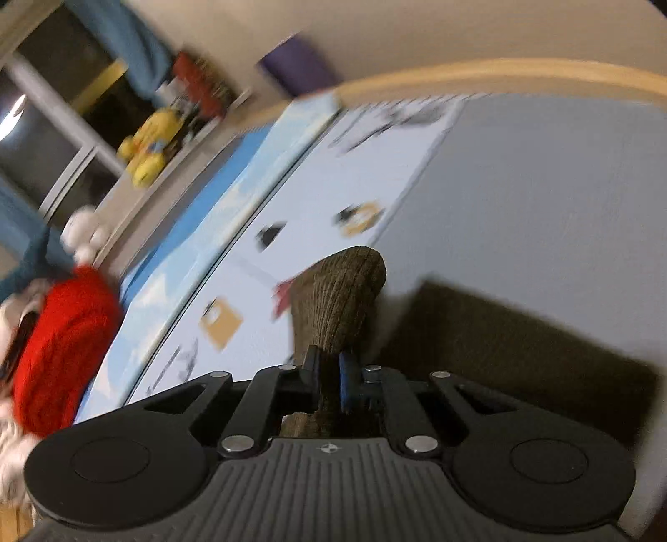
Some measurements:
whether point (266, 71) is farther from the viewer than point (76, 381)
(Y/N) Answer: Y.
depth from camera for point (317, 16)
Roughly is fine. Answer: 0.84 meters.
what depth is point (470, 262) at
Roughly is fine. Answer: 0.28 meters.
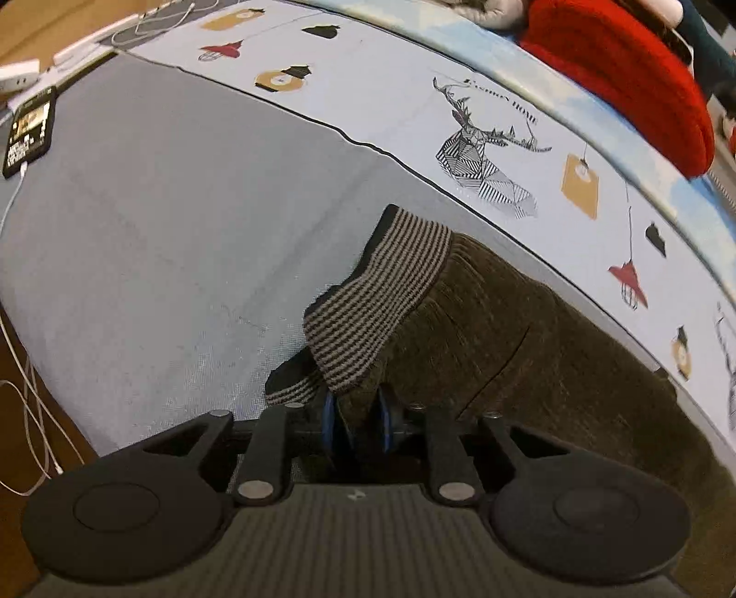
whether point (344, 259) is farther from the viewer than point (598, 369)
(Y/N) Answer: Y.
depth from camera for point (357, 107)
Roughly is fine. Answer: 0.33 meters.
what depth is point (257, 380) at
Roughly is fine. Answer: 0.20 meters.
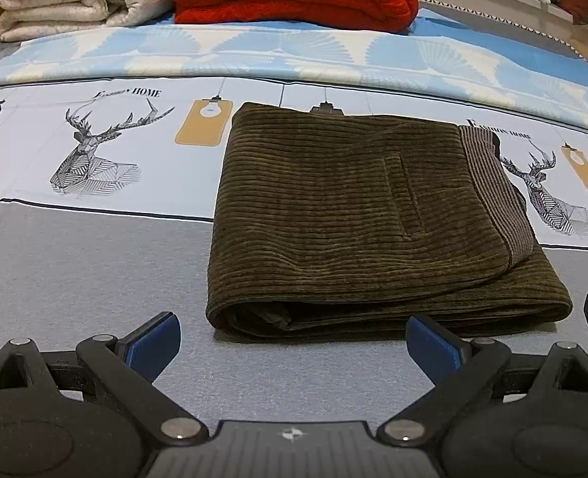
whether point (315, 99) is farther from the viewer than point (318, 461)
(Y/N) Answer: Y.
depth from camera for point (542, 206)
Roughly is fine. Answer: 0.42 meters.
what depth is point (541, 149) at
Roughly is fine. Answer: 0.52 meters.
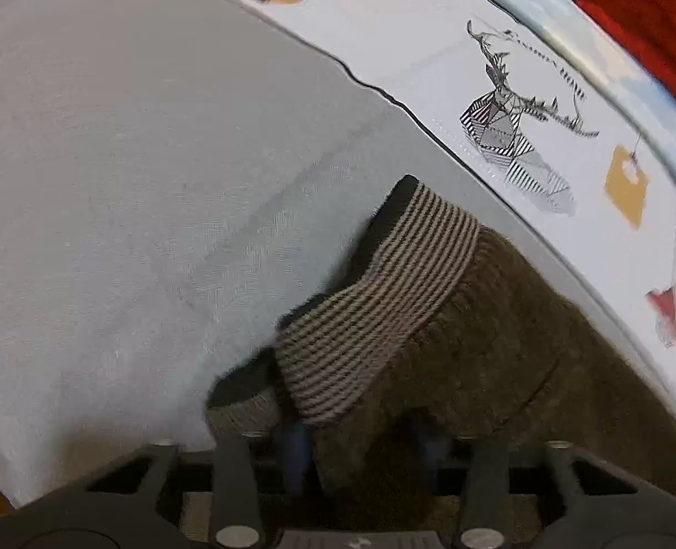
whether point (256, 336) is farther from the viewer than point (526, 187)
(Y/N) Answer: N.
depth from camera for point (481, 96)
Roughly is fine. Answer: 0.33 meters.
what depth is point (272, 33) at
Roughly is fine. Answer: 0.29 meters.
